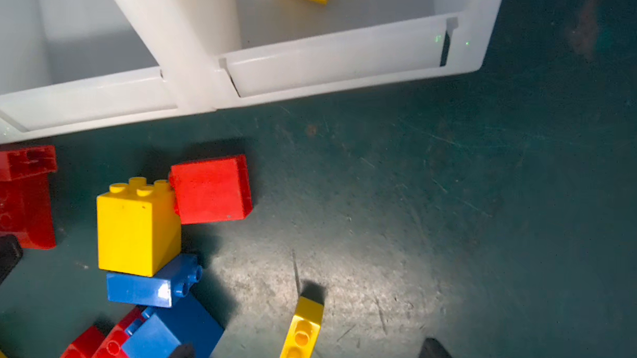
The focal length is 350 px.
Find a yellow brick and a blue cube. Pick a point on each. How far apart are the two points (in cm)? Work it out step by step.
Yellow brick: at (138, 219), depth: about 18.2 cm
Blue cube: at (159, 291), depth: about 18.7 cm
Offset across the image: about 3.8 cm
Depth offset = 18.7 - 18.2 = 0.5 cm
Total distance = sqrt(offset across the image^2 + depth offset^2) = sqrt(3.8^2 + 0.5^2) = 3.8 cm
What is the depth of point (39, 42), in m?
0.202
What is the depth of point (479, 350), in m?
0.196
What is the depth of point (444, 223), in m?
0.189
